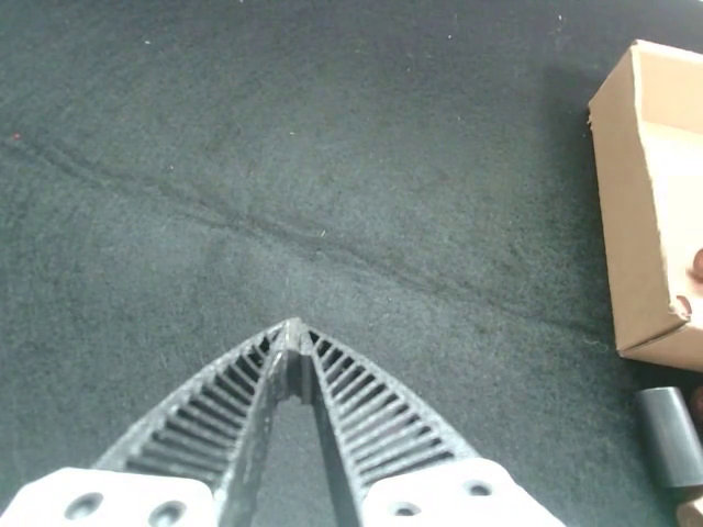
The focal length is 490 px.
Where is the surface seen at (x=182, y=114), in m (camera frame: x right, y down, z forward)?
(-0.114, -0.099, 0.334)

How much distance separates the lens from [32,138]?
1.023 ft

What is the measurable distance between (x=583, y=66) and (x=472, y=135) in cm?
13.3

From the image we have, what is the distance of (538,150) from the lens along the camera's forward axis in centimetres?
35.2

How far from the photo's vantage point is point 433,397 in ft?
0.849

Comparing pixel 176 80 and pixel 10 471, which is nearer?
pixel 10 471

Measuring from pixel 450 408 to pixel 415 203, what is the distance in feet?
0.427

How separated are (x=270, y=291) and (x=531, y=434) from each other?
0.514 ft

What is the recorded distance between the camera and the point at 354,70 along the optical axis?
0.373 m

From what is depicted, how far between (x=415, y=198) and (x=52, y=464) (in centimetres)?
24.2

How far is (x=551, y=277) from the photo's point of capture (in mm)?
301

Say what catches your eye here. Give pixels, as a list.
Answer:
- box (649, 219)

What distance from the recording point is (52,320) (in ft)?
0.851

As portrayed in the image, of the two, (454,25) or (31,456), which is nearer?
(31,456)

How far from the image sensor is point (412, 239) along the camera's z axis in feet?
1.002

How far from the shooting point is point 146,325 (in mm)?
265

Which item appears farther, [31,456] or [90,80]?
[90,80]

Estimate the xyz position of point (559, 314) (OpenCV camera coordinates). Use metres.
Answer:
(0.119, 0.030, 0.288)
